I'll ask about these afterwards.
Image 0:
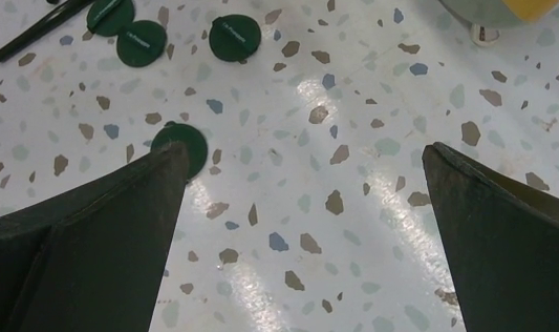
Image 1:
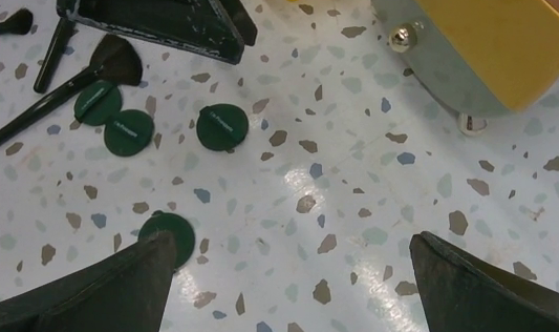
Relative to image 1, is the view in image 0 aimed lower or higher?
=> lower
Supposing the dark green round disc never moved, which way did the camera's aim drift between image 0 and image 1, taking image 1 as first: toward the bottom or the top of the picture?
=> the bottom
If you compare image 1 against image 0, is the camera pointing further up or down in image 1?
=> up
